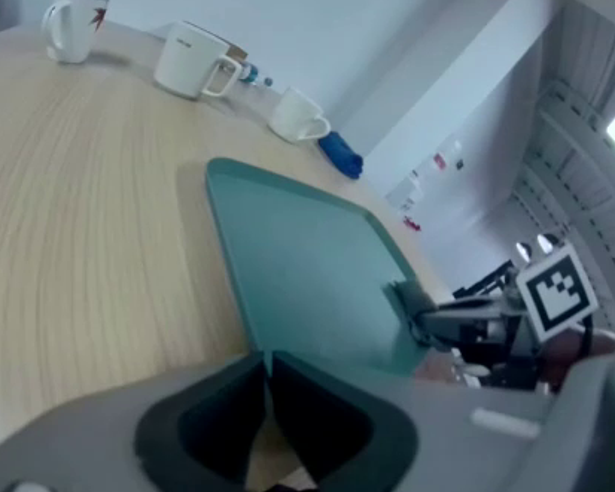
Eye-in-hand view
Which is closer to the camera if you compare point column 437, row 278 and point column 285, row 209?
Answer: I'd say point column 285, row 209.
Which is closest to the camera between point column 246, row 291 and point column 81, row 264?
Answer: Point column 81, row 264, I think.
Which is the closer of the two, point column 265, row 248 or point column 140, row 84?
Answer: Point column 265, row 248.
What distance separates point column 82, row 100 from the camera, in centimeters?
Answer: Depth: 12.5 cm.
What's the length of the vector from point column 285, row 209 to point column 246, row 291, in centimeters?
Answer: About 12.5 cm apart.
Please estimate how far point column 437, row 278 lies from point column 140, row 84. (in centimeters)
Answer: I'd say 75.7 cm.
